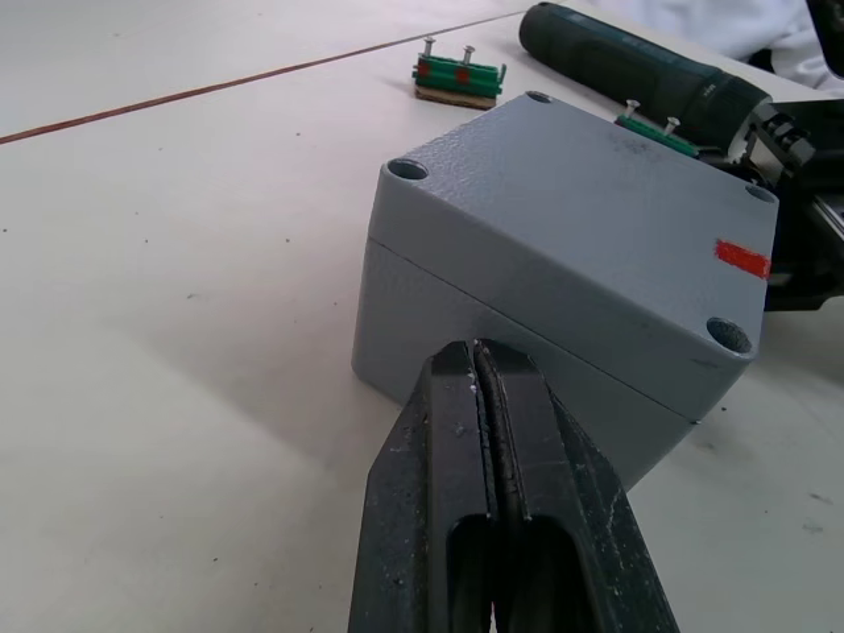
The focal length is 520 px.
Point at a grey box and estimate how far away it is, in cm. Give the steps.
Location: (546, 231)
Endpoints: (374, 211), (754, 354)
Size in pixels = √((754 - 374)² + (354 - 211)²) = 406 px
Actual size ≈ 7.0 cm
Distance from the camera = focal length × actual size / size in pixels = 520 × 7.0 / 406 = 9.0 cm
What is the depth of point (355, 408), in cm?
12.6
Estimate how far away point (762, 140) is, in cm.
16.6
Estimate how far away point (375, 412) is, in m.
0.127
